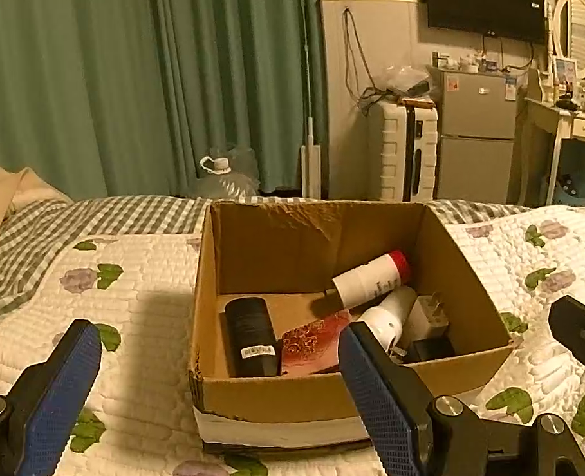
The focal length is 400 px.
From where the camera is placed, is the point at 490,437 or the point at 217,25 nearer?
the point at 490,437

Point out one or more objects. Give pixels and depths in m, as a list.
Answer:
- red cap [401,265]: 0.383 m
- red patterned case [307,348]: 0.323 m
- black cylinder [249,337]: 0.343 m
- white plug adapter [429,317]: 0.334 m
- open cardboard box [265,391]: 0.211 m

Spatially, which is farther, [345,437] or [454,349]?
[454,349]

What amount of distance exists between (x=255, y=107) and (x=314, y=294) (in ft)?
6.244

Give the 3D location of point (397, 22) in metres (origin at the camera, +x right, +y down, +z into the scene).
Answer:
(0.601, -1.108, 1.827)

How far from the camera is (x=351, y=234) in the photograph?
0.391 m

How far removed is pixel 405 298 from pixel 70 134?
1.341 meters

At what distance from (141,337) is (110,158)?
142.9 centimetres

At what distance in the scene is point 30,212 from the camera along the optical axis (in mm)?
568

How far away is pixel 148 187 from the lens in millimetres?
1950

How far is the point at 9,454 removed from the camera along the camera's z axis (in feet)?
0.176

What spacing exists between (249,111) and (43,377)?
223.6 cm

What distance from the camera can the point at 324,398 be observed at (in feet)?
0.727

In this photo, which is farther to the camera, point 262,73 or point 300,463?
point 262,73

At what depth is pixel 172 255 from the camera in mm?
452

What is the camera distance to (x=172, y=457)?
0.836ft

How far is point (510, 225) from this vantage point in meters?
0.510

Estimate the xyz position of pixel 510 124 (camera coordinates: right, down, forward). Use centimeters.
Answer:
(107.4, -51.8, 165.3)
